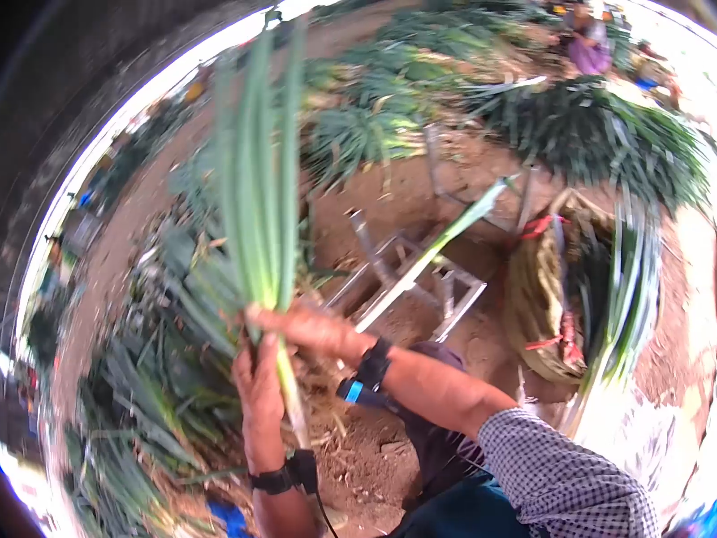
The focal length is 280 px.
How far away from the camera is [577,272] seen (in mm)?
633

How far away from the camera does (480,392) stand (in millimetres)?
303

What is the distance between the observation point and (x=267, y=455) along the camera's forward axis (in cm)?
28.3

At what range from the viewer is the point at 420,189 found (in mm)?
1163

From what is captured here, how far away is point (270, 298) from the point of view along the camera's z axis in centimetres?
35.1

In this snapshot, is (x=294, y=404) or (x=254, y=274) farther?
(x=294, y=404)

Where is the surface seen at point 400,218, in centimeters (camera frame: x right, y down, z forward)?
(18.0, -22.0, 118.2)

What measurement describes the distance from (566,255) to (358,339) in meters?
0.712

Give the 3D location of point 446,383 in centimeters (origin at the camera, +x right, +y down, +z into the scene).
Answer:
(11.2, 14.7, 32.1)

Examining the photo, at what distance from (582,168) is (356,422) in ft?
4.838

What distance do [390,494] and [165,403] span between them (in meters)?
0.824

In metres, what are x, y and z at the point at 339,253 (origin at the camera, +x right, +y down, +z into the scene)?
(-0.082, -0.065, 1.183)

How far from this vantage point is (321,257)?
1.194 meters

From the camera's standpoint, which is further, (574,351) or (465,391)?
(574,351)

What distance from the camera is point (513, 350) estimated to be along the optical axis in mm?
770

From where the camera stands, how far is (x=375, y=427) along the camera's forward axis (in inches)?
31.15

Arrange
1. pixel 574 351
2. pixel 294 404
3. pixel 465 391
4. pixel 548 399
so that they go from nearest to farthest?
pixel 465 391 → pixel 294 404 → pixel 574 351 → pixel 548 399

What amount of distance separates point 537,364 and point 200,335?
1.156 m

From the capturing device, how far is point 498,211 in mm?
1012

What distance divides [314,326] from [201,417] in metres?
0.772

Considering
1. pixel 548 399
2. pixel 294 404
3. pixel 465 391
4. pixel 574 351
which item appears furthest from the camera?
pixel 548 399

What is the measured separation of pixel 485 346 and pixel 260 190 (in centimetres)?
83.4

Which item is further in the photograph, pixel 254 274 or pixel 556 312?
pixel 556 312
